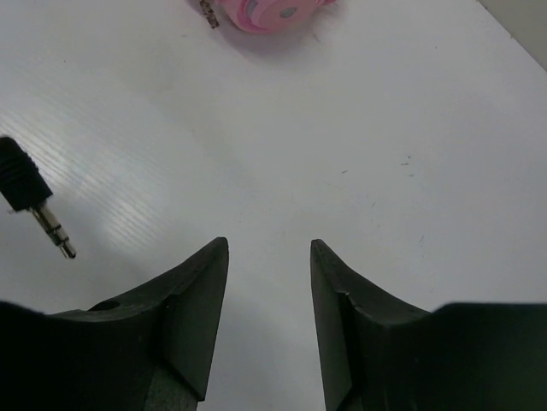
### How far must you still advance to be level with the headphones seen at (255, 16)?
23.1 centimetres

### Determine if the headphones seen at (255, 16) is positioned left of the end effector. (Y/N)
Y

